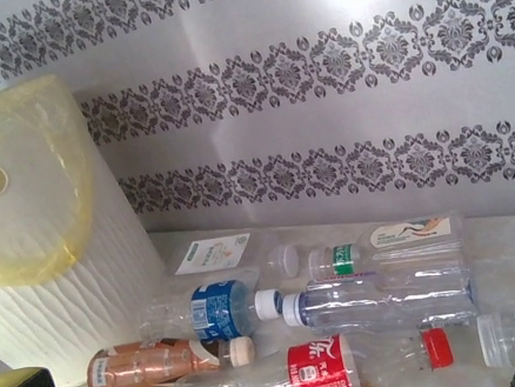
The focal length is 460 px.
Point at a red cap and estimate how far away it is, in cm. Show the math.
Pixel: (436, 340)
Edges: (432, 330), (444, 366)
Apparent size = sqrt((444 - 432)^2 + (366 - 330)^2) = 38 px
True size: about 2.8 cm
Distance from the camera = focal length * true size / apparent size = 460 * 2.8 / 38 = 33.9 cm
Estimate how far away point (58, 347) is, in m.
0.502
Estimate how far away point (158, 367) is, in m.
0.449
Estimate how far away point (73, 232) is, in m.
0.462
